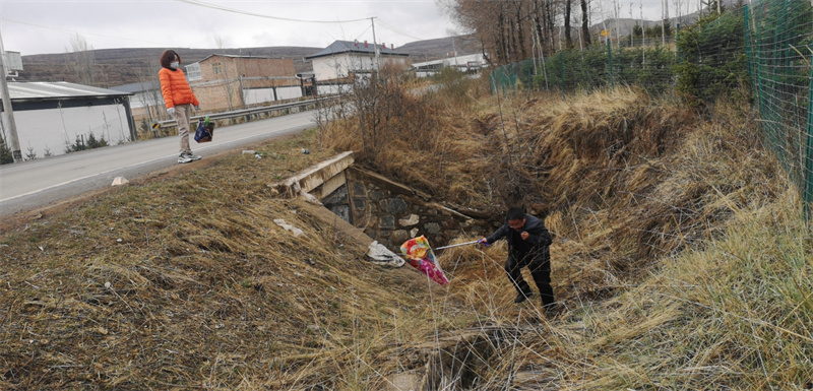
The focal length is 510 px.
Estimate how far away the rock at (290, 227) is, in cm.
562.1
